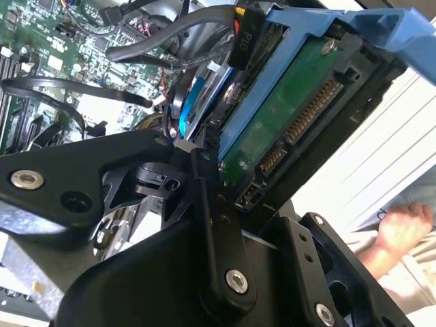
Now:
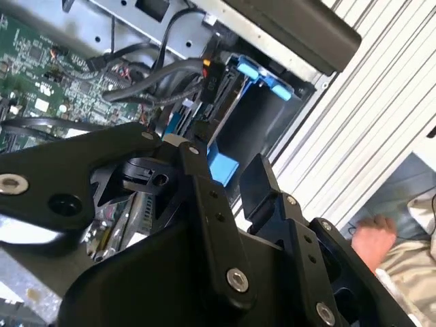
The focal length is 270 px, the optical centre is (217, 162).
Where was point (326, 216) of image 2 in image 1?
[358, 199]
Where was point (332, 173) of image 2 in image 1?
[371, 154]
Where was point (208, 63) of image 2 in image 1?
[242, 12]
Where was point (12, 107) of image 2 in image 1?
[23, 64]
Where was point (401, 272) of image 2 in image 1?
[429, 261]
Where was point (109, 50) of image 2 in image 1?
[126, 1]
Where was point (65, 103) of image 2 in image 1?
[79, 61]
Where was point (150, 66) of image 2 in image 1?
[172, 20]
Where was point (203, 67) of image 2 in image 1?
[234, 17]
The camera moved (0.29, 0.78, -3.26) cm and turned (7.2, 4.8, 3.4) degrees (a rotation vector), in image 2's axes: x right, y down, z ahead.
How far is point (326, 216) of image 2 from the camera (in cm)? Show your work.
Same point in image 1: (358, 199)
Lens distortion: small
Without the rotation = (358, 199) rotated by (-7.2, -4.8, -3.4) degrees = (336, 224)
Parallax in x = 336 - 326 = 10 px
Pixels from centre = 336 - 217 = 119 px
Depth = (focal length · move right - pixels from centre · move ahead) / parallax = (270 · 0.29 - 119 · (-3.26)) / 10 = (78.3 - (-387.94)) / 10 = 466.24 / 10 = 46.6 cm
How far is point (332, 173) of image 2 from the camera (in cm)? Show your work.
Same point in image 1: (371, 154)
Lens distortion: small
Without the rotation = (371, 154) rotated by (-7.2, -4.8, -3.4) degrees = (343, 180)
Parallax in x = 343 - 332 = 11 px
Pixels from centre = 343 - 217 = 126 px
Depth = (focal length · move right - pixels from centre · move ahead) / parallax = (270 · 0.29 - 126 · (-3.26)) / 11 = (78.3 - (-410.76)) / 11 = 489.06 / 11 = 44.5 cm
